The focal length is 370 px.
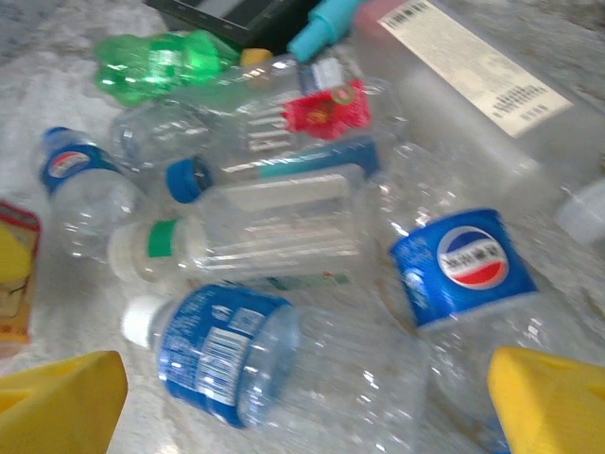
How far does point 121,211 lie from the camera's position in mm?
244

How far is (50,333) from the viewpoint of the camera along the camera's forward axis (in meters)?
0.268

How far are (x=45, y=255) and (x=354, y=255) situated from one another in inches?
10.70

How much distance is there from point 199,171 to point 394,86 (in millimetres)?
141

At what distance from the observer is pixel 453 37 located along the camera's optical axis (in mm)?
216

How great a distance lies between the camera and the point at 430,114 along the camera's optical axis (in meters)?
0.214

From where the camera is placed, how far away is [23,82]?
0.466 metres

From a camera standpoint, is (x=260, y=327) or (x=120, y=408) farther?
(x=260, y=327)

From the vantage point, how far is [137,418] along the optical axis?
220mm

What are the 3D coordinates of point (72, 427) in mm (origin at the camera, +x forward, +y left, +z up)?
(75, 47, -41)

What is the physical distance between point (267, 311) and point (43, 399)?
0.109 m

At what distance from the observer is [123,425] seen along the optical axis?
221 millimetres

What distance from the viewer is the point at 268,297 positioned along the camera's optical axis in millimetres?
185

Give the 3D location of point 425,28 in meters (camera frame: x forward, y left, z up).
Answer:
(0.225, -0.075, 0.122)

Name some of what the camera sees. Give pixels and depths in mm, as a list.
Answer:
- Pepsi-labelled bottle (464,266): 154 mm

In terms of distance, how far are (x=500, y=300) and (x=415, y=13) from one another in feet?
0.616

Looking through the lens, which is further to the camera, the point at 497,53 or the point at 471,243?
the point at 497,53

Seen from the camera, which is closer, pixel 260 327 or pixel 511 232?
pixel 260 327
